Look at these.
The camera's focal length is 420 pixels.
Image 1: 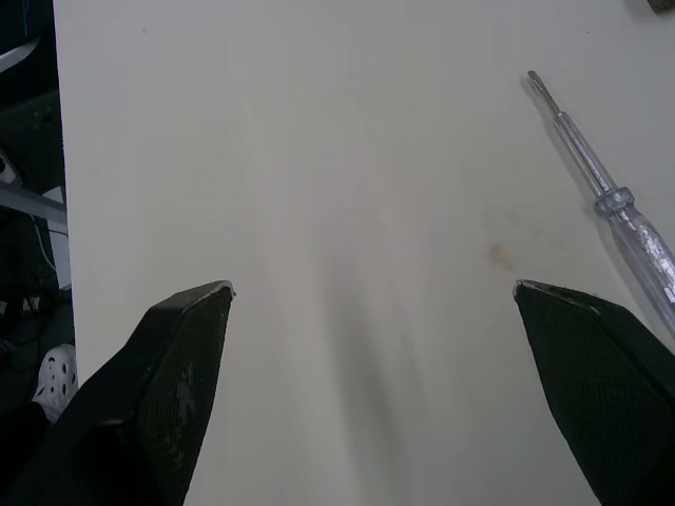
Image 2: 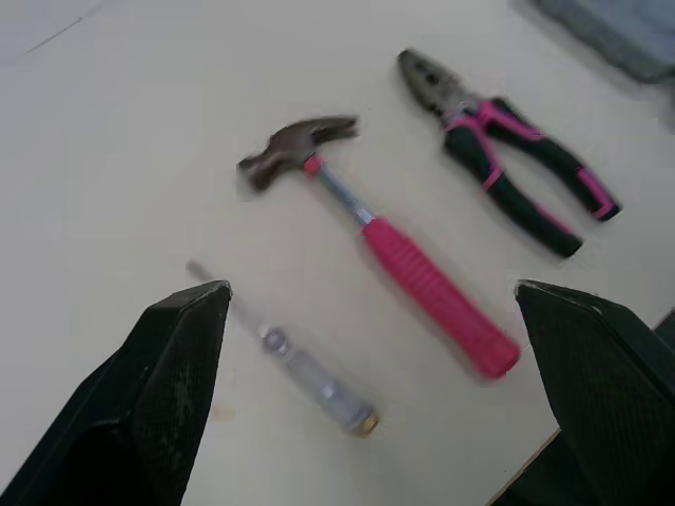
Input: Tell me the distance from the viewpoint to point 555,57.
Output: 10.3 in
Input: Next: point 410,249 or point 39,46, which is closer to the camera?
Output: point 410,249
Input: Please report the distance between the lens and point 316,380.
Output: 8.4 in
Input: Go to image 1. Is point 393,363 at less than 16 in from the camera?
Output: yep
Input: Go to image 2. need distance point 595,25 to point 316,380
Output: 10.8 in
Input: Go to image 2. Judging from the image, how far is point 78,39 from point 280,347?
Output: 10.2 in
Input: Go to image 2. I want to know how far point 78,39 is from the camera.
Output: 11.3 in
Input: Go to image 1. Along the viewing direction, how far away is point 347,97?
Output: 8.1 in
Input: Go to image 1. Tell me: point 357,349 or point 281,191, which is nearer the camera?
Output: point 357,349
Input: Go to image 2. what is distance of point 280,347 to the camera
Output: 8.6 in
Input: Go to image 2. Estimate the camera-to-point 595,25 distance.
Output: 10.2 in
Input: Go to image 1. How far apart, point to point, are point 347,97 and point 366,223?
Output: 2.6 in
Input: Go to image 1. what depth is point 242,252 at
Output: 7.9 in
